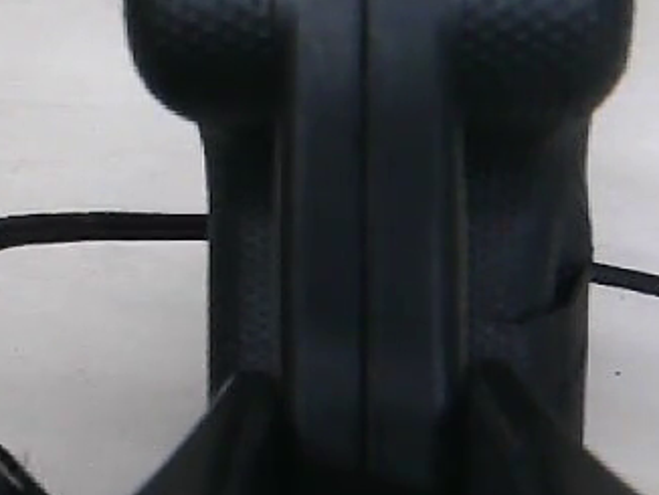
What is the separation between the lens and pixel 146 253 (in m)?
0.34

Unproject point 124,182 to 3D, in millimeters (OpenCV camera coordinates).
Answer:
(-70, -22, 338)

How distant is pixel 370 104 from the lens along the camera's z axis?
102 mm

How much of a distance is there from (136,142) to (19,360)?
0.09 meters

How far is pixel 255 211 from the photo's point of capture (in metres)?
0.12

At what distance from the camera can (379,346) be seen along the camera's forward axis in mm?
103

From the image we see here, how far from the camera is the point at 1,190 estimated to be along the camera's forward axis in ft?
1.12

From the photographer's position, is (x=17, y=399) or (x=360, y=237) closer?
(x=360, y=237)

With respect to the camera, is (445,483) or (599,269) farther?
(599,269)

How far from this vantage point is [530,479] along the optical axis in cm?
8.8

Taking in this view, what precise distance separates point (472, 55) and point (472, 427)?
0.04 m

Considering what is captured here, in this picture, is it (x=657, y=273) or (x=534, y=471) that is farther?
(x=657, y=273)

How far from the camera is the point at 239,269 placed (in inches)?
4.92

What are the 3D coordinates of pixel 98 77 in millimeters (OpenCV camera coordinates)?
(-79, -58, 337)

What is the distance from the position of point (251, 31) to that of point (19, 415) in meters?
0.27

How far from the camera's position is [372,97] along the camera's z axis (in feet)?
0.34

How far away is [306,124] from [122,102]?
246 mm

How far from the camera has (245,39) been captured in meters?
0.10

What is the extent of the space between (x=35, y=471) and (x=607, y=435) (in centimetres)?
19.2

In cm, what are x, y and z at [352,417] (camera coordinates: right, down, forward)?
(0.2, 1.8, 10.4)

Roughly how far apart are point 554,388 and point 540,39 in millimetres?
53
